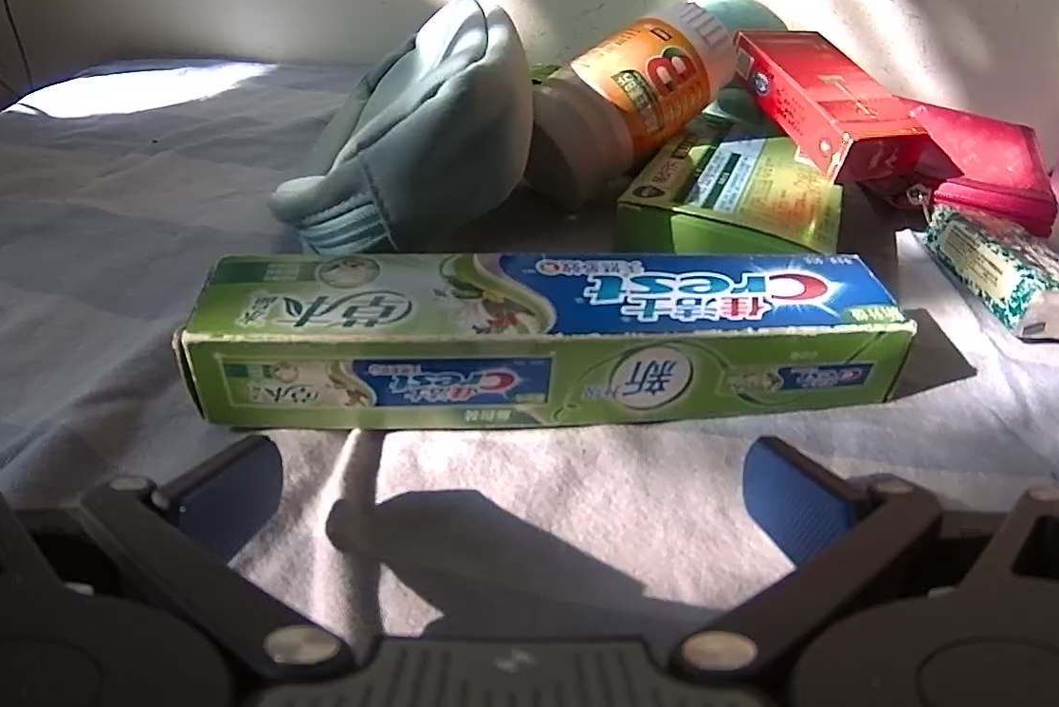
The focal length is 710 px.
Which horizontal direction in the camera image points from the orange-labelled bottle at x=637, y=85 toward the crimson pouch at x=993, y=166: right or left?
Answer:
Right
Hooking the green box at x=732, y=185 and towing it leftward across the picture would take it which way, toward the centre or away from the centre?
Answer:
Toward the centre
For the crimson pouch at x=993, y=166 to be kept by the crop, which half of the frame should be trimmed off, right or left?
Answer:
Left
